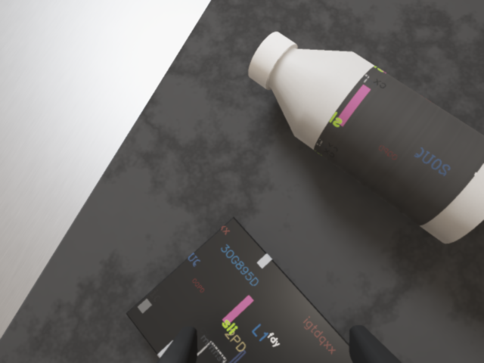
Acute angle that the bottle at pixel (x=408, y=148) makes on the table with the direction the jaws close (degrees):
40
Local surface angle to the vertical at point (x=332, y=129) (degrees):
41
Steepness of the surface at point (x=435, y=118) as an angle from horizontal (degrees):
23
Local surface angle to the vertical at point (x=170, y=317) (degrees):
90
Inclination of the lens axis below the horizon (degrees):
75
